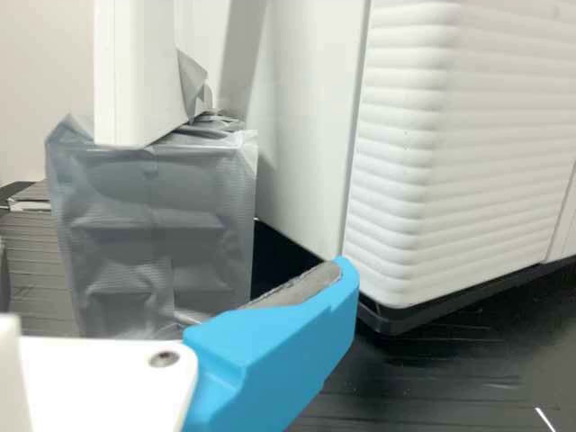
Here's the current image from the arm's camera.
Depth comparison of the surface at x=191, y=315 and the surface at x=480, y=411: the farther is the surface at x=191, y=315.
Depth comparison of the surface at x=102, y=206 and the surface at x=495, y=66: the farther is the surface at x=102, y=206.
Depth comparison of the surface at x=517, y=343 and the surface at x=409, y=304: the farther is the surface at x=517, y=343.
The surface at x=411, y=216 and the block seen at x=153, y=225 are 122 millimeters apart.
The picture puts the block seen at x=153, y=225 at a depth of 193 millimeters.
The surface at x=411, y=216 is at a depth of 170 millimeters.
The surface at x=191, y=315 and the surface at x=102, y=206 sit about 73 millimeters from each other.
